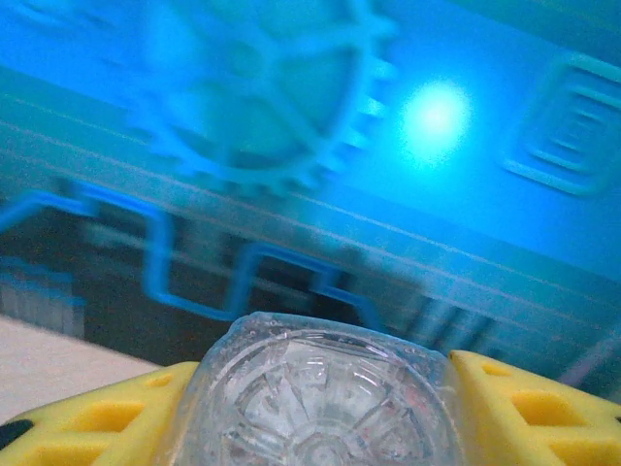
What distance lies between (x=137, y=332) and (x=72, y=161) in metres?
0.272

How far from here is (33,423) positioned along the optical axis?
0.205ft

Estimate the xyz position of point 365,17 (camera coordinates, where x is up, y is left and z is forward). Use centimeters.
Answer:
(19.6, -4.8, 33.8)

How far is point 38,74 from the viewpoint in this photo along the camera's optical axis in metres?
0.399

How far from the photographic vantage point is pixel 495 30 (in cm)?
33.0

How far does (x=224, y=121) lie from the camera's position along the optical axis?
40.2 cm

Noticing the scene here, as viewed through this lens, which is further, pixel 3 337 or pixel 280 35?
pixel 3 337

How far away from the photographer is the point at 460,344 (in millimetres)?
516

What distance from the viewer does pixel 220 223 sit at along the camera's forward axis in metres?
0.467

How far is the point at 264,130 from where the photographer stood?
1.319 feet

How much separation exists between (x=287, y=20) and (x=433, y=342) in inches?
16.86

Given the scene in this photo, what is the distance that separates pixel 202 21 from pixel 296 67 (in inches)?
3.84

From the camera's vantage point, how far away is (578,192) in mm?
391

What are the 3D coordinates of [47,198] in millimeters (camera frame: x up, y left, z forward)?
(49, 336, 477)

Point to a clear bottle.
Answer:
(313, 379)

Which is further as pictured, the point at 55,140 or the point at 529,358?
the point at 529,358

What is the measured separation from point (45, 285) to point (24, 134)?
23.3 cm

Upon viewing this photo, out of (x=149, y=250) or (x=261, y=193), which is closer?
(x=261, y=193)
